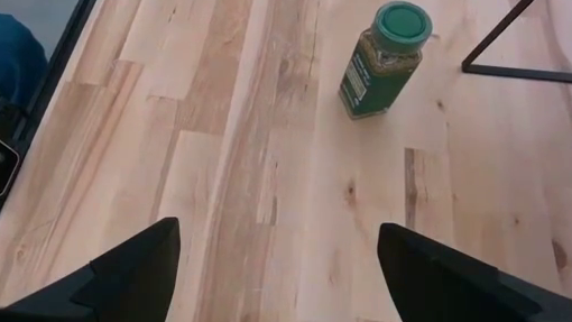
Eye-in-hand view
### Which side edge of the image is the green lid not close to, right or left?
left

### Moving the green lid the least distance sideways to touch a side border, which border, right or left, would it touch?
right

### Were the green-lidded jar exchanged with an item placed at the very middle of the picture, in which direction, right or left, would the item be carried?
right

